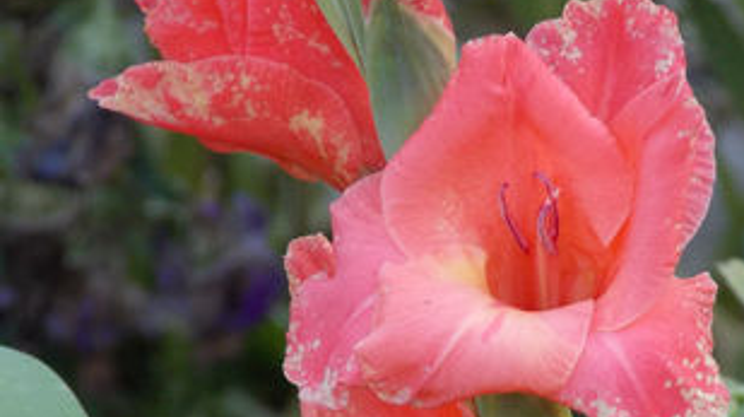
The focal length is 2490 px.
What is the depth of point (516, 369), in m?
0.486
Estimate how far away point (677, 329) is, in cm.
49.2
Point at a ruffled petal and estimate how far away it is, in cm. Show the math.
Pixel: (244, 112)
Edge pixels: (102, 83), (359, 143)
Size in the image = sqrt((359 - 102)^2 + (143 - 83)^2) = 264 px
True size ≈ 5.7 cm
Distance from the camera = focal length * true size / size in the image = 2490 * 5.7 / 264 = 53.8 cm
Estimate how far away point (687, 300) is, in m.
0.498
